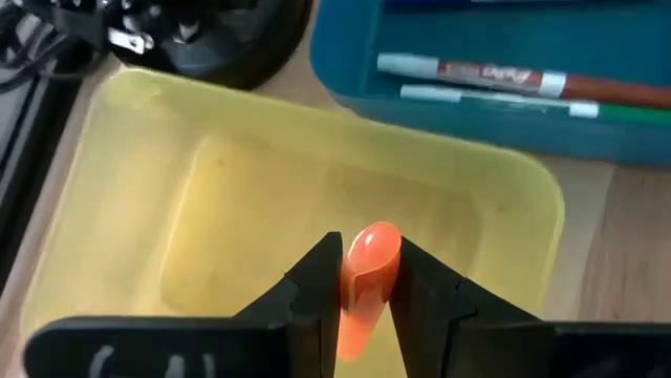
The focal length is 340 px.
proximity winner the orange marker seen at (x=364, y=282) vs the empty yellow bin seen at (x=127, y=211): The orange marker.
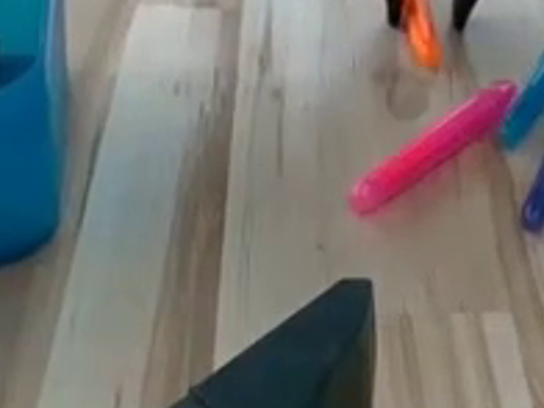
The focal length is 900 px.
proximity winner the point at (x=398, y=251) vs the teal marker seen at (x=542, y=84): The point at (x=398, y=251).
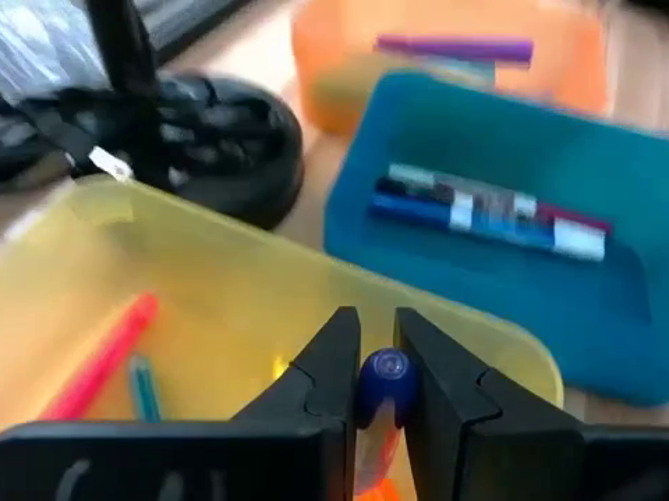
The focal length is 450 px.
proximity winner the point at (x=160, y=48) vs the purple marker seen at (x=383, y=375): The purple marker seen at (x=383, y=375).
